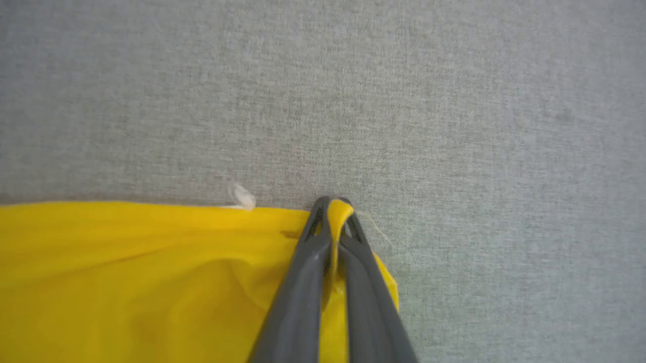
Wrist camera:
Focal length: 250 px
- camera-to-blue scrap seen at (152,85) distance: no blue scrap in this image
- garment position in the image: (126,272)
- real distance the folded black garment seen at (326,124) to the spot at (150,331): not in this picture
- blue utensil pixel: blue utensil not visible
